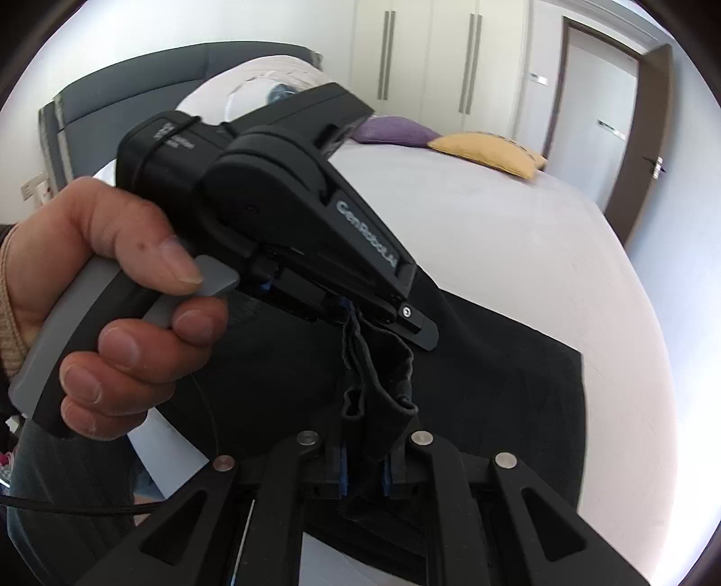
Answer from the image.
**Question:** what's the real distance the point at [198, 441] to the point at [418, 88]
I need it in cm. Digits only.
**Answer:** 265.0

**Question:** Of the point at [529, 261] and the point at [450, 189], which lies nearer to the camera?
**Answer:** point at [529, 261]

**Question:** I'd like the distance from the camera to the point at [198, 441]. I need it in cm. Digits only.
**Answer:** 14.6

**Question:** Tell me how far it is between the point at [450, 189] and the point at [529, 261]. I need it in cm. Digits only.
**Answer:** 29.4

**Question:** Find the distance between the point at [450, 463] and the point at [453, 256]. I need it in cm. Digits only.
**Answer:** 32.4

